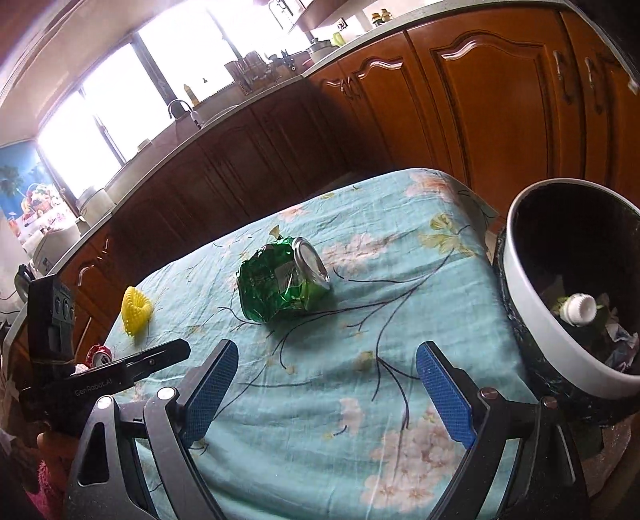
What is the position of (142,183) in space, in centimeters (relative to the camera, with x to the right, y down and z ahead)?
(-101.7, -50.9, 103.7)

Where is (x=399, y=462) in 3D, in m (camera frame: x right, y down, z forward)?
(0.040, 0.100, 0.098)

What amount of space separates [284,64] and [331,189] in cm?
95.8

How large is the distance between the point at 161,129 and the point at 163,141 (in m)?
0.13

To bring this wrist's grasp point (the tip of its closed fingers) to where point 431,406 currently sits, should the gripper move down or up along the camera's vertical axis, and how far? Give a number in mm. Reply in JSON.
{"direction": "down", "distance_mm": 37}

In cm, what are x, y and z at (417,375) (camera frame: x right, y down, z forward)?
(5.5, 6.0, 13.1)

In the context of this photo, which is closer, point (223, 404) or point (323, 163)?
point (223, 404)

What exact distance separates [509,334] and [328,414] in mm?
123

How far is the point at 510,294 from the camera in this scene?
124mm

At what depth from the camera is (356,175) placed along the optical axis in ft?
4.37

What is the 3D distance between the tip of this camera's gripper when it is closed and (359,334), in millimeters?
48

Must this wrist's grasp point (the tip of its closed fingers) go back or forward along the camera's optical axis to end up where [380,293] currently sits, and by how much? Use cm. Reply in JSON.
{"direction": "forward", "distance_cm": 5.8}

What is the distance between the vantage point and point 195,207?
123.0 cm

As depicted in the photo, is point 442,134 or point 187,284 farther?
point 442,134

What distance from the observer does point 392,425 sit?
11.6cm

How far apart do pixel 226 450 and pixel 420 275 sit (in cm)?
20.2

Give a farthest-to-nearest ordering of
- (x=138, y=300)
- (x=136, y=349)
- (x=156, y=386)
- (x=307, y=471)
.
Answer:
1. (x=138, y=300)
2. (x=136, y=349)
3. (x=156, y=386)
4. (x=307, y=471)

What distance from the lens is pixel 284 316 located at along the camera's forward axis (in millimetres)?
217

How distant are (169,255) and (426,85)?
1556 mm

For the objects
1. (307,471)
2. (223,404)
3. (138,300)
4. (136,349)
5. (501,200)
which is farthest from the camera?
(501,200)

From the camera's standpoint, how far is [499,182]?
496mm

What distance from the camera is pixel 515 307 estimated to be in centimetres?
11.6

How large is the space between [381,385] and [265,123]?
134.7 centimetres

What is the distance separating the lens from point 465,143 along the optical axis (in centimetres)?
52.1

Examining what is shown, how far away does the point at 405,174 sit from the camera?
29.2 centimetres

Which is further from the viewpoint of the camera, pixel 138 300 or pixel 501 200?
pixel 501 200

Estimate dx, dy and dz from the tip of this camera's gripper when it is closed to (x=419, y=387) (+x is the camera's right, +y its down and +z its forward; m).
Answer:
(0.055, 0.029, -0.004)
